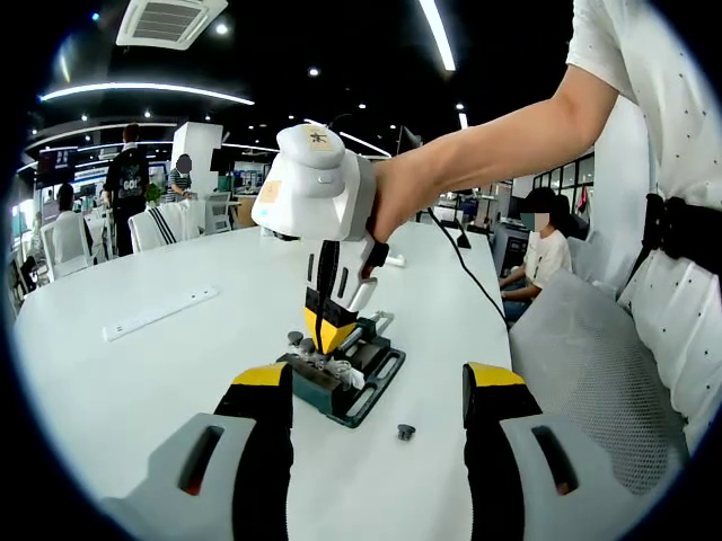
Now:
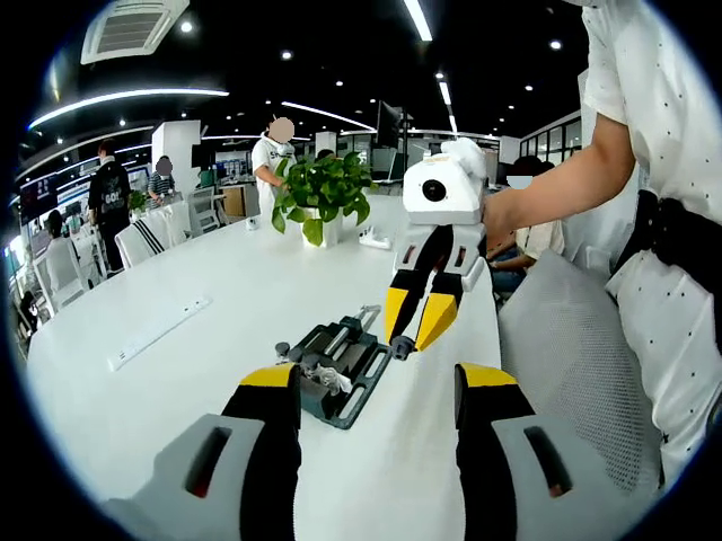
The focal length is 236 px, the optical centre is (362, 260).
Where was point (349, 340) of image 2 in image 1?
[361, 342]
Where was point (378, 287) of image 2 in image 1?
[391, 298]
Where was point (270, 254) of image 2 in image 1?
[283, 259]
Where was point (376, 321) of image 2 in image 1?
[389, 328]
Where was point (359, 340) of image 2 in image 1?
[372, 342]
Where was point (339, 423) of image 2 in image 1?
[346, 420]
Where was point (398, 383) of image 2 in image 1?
[409, 387]
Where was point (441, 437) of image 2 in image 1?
[450, 439]
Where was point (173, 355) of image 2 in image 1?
[174, 336]
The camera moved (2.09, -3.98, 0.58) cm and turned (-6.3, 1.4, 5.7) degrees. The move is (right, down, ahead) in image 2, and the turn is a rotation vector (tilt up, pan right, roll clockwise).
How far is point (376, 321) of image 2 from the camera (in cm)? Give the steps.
In image 1: (389, 328)
Lens distortion: small
With the camera's turn undone = (389, 328) rotated by (6.3, -1.4, -5.7) degrees = (388, 298)
Disparity in y = 298 − 321 = -23 px
Pixels from centre = 298 − 260 = 38 px
Depth = (focal length × move down − pixels from centre × move ahead) ÷ disparity = (236 × (-3.98) − 38 × 0.58) ÷ (-23) = (-939.28 − 22.04) ÷ (-23) = -961.32 ÷ (-23) = 41.8 cm
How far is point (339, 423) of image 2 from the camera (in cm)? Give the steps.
In image 1: (346, 420)
Lens distortion: too large to triangulate
Depth by eye ≈ 22.9 cm
